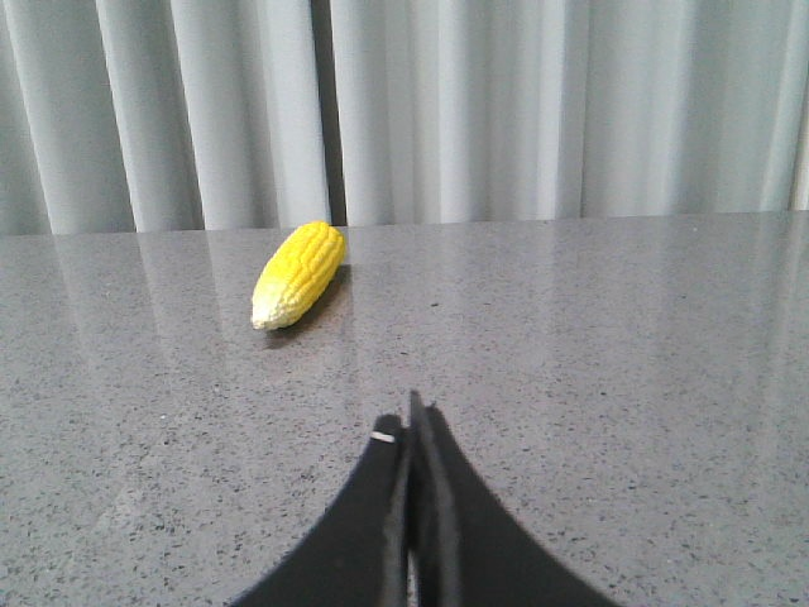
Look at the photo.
Q: Say whether the corn is less than 500 millimetres from the pincer tips.
A: yes
